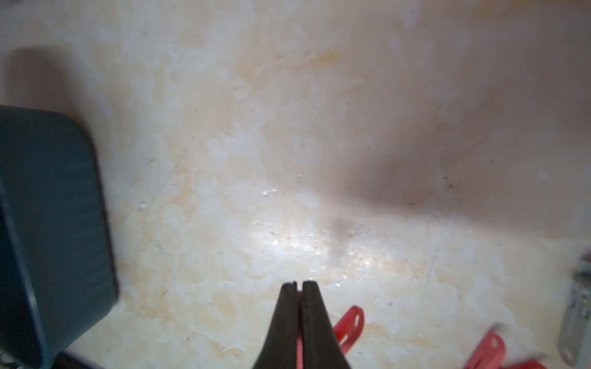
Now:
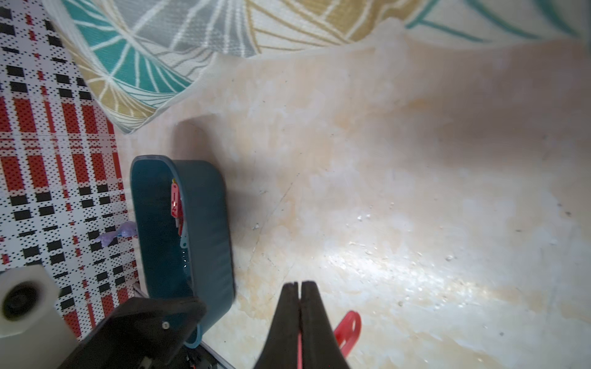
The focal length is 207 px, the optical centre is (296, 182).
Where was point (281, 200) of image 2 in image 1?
[173, 171]
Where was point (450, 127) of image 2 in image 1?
[359, 89]
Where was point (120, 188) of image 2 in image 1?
out of view
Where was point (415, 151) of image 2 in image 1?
[324, 115]
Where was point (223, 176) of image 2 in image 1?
[92, 137]
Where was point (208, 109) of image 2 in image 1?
[60, 34]
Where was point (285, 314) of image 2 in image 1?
on the gripper
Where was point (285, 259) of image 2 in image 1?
[180, 245]
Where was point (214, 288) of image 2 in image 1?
[76, 290]
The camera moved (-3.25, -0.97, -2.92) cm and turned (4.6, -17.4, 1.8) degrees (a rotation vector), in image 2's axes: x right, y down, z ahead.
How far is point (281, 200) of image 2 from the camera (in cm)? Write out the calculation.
In image 1: (173, 171)
Lens distortion: small
With the camera's turn undone = (173, 171) rotated by (-4.6, 17.4, -1.8) degrees = (247, 191)
Shift in x = 247 - 281 = -34 px
Pixels from centre = 247 - 296 = -49 px
Depth = (focal length * move right - pixels from centre * move ahead) / shift = (207 * (-3.25) - (-49) * (-2.92)) / (-34) = (-672.75 - 143.08) / (-34) = -815.83 / (-34) = 24.0 cm
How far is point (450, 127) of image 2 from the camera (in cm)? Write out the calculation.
In image 1: (359, 89)
Lens distortion: small, but non-square pixels can throw off triangulation
Depth by eye ≈ 14.2 cm
